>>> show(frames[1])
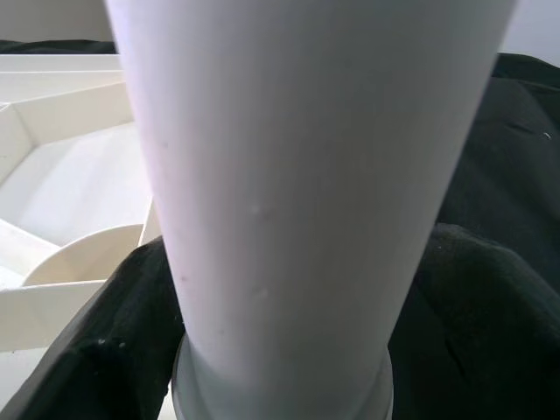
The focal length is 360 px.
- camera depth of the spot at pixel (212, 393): 6.5 cm
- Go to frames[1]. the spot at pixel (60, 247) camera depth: 17.1 cm
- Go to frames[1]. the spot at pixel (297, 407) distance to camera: 6.2 cm
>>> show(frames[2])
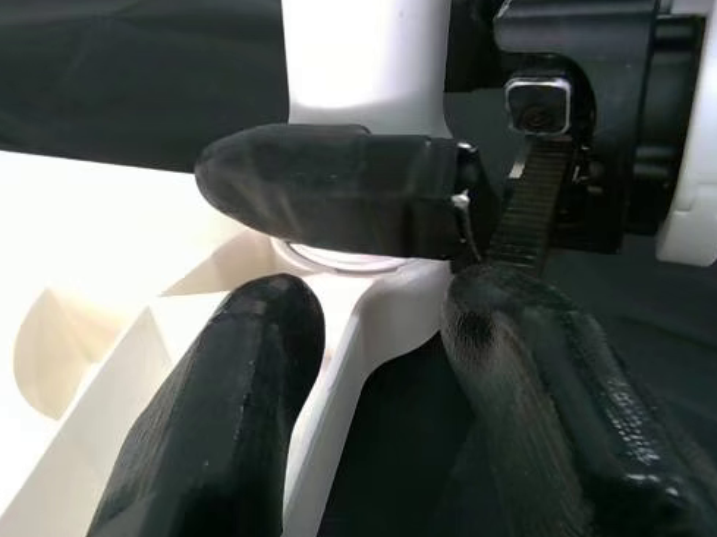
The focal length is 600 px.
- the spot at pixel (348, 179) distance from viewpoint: 11.5 cm
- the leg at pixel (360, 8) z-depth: 12.4 cm
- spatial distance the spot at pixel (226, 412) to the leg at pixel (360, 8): 9.4 cm
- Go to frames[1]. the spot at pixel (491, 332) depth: 6.6 cm
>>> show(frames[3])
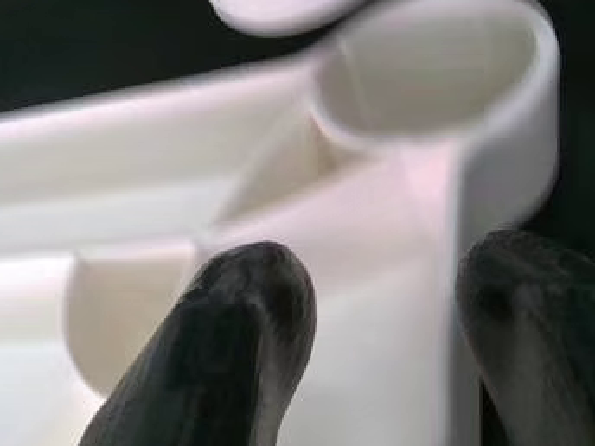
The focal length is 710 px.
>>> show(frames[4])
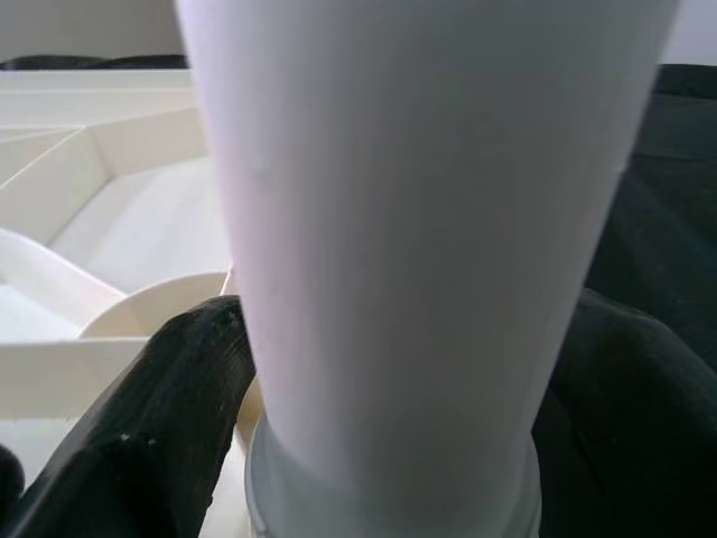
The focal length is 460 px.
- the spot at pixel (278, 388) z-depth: 6.1 cm
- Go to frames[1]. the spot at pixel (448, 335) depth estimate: 7.7 cm
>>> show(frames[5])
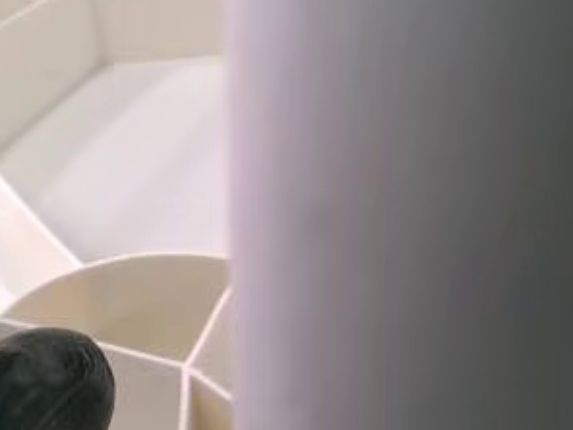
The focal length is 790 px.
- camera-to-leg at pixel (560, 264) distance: 4.5 cm
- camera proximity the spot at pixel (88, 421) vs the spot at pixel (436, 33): The spot at pixel (436, 33)
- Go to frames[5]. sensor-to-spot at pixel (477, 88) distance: 4.6 cm
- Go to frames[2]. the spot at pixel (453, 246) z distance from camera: 11.6 cm
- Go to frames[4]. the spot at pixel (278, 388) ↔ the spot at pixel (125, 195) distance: 26.3 cm
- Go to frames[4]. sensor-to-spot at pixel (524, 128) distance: 4.0 cm
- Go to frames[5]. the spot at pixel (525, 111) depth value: 4.4 cm
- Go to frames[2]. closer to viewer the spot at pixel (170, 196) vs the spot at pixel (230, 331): The spot at pixel (230, 331)
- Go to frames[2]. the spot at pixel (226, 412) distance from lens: 6.2 cm
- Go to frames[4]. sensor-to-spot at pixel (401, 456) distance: 5.9 cm
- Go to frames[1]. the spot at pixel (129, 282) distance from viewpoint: 6.5 cm
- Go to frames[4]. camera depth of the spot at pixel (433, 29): 3.6 cm
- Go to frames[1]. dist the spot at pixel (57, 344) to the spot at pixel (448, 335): 7.6 cm
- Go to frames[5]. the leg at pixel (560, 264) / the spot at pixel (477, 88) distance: 1.1 cm
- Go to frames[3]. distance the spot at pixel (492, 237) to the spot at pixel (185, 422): 5.4 cm
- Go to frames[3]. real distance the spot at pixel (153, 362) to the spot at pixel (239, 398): 1.0 cm
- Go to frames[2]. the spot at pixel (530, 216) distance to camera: 11.4 cm
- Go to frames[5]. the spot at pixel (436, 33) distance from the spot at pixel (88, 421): 5.7 cm
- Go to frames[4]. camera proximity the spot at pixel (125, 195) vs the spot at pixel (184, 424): The spot at pixel (184, 424)
